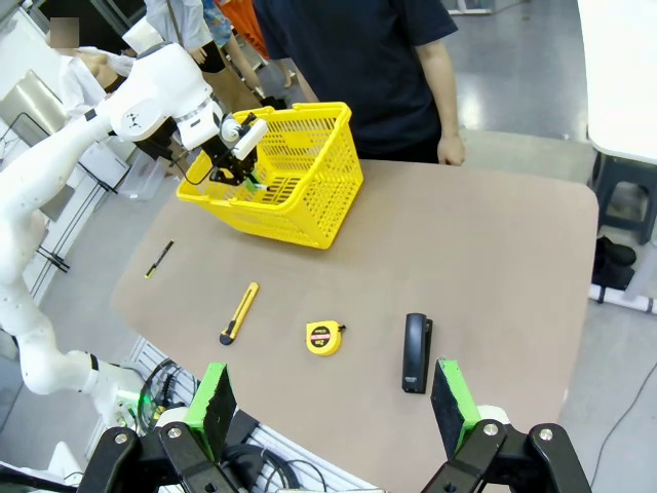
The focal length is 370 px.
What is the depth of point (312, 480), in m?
0.653
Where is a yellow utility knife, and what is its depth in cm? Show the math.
Position in the image: (229, 334)
Endpoints: (223, 344), (258, 285)
Size in the image = √((258 - 223)² + (344 - 285)²) = 69 px
Actual size ≈ 14.3 cm
Depth = focal length · actual size / size in the image = 370 · 14.3 / 69 = 76.7 cm
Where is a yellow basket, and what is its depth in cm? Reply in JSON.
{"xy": [295, 138], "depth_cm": 79.6}
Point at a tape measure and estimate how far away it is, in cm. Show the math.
Position in the image: (322, 336)
Endpoints: (306, 338), (341, 338)
Size in the image = 341 - 306 = 35 px
Actual size ≈ 6.1 cm
Depth = focal length · actual size / size in the image = 370 · 6.1 / 35 = 64.5 cm
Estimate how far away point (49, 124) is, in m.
2.755
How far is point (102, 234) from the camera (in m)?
3.118
